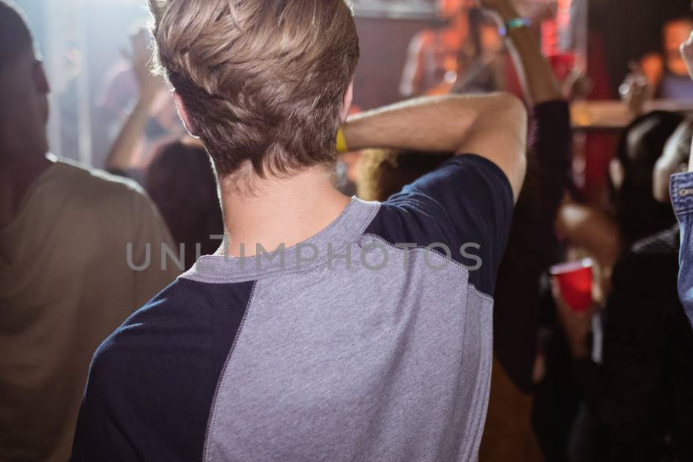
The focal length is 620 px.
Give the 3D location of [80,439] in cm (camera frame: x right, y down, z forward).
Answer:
(-33, 26, 75)

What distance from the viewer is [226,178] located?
33.7 inches

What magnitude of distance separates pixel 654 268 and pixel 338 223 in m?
1.08

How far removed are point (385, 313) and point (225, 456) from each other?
273 millimetres

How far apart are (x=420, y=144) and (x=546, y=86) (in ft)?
1.77

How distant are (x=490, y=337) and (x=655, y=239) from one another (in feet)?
2.84

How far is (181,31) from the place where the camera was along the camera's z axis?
30.1 inches

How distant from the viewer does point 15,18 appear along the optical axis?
1446 mm

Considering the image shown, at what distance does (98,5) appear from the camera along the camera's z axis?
26.3 ft

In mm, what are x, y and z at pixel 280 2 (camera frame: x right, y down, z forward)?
(-82, -281, 775)

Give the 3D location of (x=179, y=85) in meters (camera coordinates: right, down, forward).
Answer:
(-0.22, -0.19, 0.82)

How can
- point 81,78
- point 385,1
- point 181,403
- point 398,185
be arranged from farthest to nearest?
1. point 385,1
2. point 81,78
3. point 398,185
4. point 181,403

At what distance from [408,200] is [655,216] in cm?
137

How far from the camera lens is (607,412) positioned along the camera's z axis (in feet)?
5.41

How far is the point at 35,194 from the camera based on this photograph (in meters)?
1.39

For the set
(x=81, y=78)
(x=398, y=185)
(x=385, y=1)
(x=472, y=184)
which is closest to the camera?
(x=472, y=184)

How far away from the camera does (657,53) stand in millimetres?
8508

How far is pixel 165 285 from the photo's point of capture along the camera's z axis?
1.55m

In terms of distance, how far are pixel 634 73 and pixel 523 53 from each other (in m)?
2.24

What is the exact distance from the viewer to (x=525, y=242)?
1.49m

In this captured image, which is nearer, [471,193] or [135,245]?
[471,193]

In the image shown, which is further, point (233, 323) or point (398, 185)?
point (398, 185)

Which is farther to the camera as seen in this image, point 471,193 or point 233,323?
point 471,193
